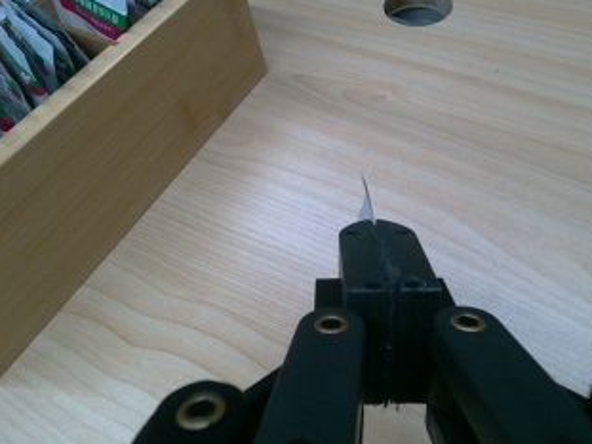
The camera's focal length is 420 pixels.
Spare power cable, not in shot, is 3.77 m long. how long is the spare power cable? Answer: 3.77 m
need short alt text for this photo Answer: Black gripper over a pale wood-grain surface, beside a wooden box of packets
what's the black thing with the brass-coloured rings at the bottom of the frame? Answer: It's a gripper with its jaws closed.
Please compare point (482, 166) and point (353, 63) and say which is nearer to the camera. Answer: Point (482, 166), by the look of it.
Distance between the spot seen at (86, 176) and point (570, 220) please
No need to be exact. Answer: Around 233 mm.
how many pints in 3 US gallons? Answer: 24 pints
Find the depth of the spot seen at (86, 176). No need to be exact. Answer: It's about 201 mm away.
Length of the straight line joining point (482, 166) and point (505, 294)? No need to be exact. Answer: approx 73 mm
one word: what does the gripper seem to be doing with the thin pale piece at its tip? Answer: Holding
